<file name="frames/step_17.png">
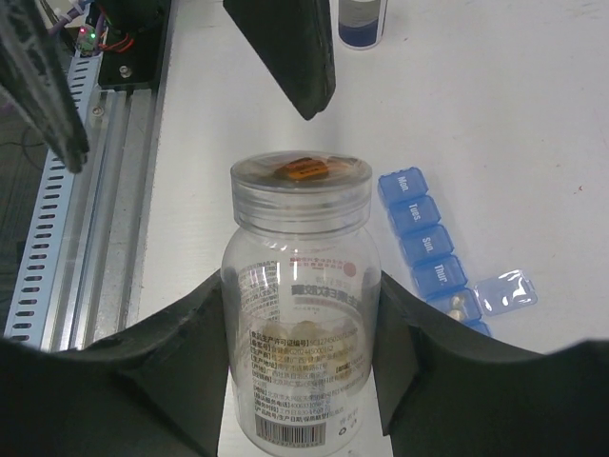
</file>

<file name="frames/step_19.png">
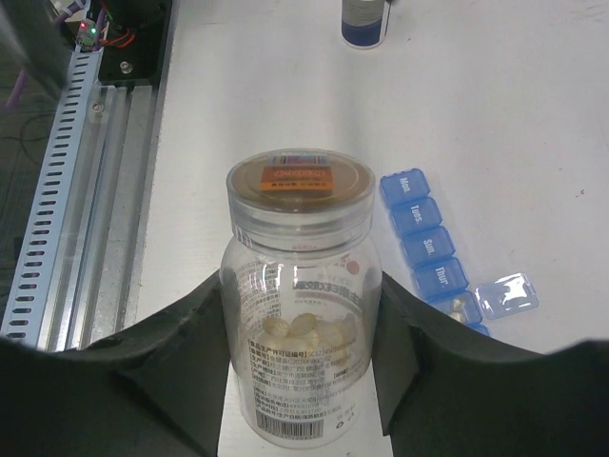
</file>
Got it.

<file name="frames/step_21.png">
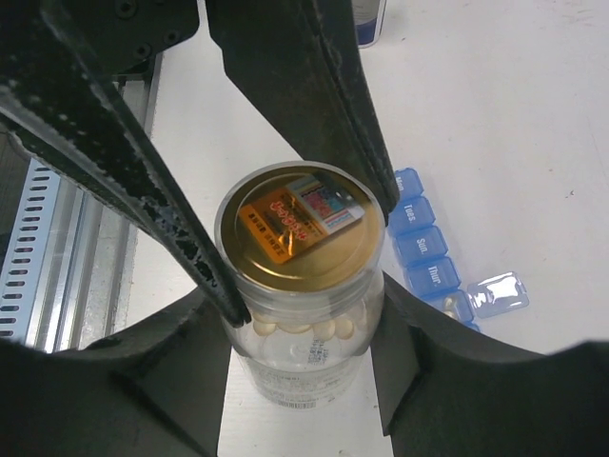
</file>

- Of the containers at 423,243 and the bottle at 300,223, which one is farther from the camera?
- the containers
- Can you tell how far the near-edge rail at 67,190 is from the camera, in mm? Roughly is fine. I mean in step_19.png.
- 376 mm
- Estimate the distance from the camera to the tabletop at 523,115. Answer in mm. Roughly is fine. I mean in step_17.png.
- 368 mm
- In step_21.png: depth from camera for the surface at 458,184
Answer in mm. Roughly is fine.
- 351 mm
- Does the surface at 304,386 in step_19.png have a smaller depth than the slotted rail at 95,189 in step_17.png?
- yep
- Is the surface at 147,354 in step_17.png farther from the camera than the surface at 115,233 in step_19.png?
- nope
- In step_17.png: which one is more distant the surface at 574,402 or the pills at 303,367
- the pills at 303,367
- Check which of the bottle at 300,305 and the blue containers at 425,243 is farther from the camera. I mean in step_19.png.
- the blue containers
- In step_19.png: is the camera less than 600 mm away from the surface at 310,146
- yep
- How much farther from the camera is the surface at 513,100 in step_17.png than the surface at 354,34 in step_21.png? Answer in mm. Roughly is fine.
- 300 mm
